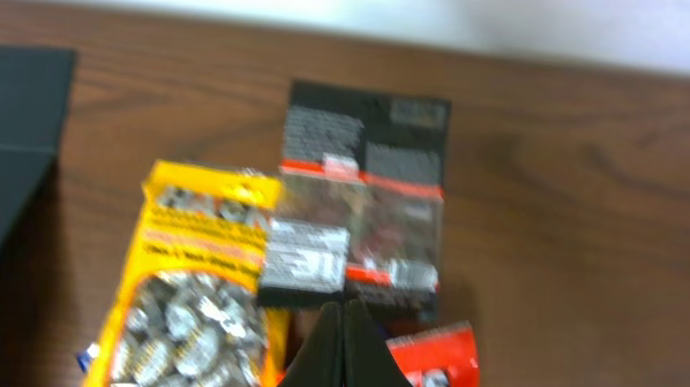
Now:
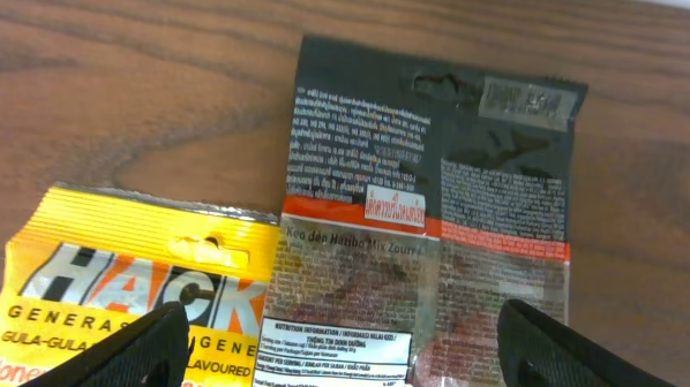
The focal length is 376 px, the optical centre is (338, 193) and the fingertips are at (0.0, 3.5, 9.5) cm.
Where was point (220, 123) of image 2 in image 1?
[248, 126]
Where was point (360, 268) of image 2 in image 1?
[323, 198]
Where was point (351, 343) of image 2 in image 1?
[317, 233]
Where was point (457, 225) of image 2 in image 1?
[376, 177]
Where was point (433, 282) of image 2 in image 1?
[362, 206]
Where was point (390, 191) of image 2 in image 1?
[339, 160]
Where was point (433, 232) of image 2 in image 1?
[362, 181]
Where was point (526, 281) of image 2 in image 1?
[415, 208]
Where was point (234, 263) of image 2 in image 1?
[254, 196]
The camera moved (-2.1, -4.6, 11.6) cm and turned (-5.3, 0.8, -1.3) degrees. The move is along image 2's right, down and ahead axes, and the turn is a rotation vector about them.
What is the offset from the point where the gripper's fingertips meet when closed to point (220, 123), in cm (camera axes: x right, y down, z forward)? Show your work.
In image 1: (248, 126)
Lens distortion: small
Without the rotation = (248, 126) rotated by (5.3, -0.8, 1.3) degrees = (242, 87)
Parallax in y = 87 - 123 = -36 px
Pixels from centre = 87 - 193 = -106 px
Depth = (focal length * move down - pixels from centre * move ahead) / parallax = (376 * (-4.6) - (-106) * 11.6) / (-36) = (-1729.6 - (-1229.6)) / (-36) = -500 / (-36) = 13.9 cm
Right of the camera = (x - centre x) * depth / focal length = (220 - 338) * 13.9 / 376 = -4.4 cm
Down from the camera = (y - centre y) * depth / focal length = (123 - 193) * 13.9 / 376 = -2.6 cm
Offset = (right, down, depth) - fingertips = (-4.4, -2.6, 13.9) - (0.0, 3.5, 9.5) = (-4.4, -6.1, 4.4) cm
Would the fingertips close on that exact spot? no
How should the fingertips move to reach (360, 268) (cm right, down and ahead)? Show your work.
In image 1: (323, 198)
Lens distortion: small
Without the rotation = (323, 198) rotated by (5.3, -0.8, 1.3) degrees = (318, 163)
Parallax in y = 163 - 268 = -105 px
Pixels from centre = 163 - 193 = -30 px
Depth = (focal length * move down - pixels from centre * move ahead) / parallax = (376 * (-4.6) - (-30) * 11.6) / (-105) = (-1729.6 - (-348)) / (-105) = -1381.6 / (-105) = 13.2 cm
Right of the camera = (x - centre x) * depth / focal length = (360 - 338) * 13.2 / 376 = 0.8 cm
Down from the camera = (y - centre y) * depth / focal length = (268 - 193) * 13.2 / 376 = 2.6 cm
Offset = (right, down, depth) - fingertips = (0.8, 2.6, 13.2) - (0.0, 3.5, 9.5) = (0.8, -0.9, 3.7) cm
Would the fingertips close on that exact spot? no
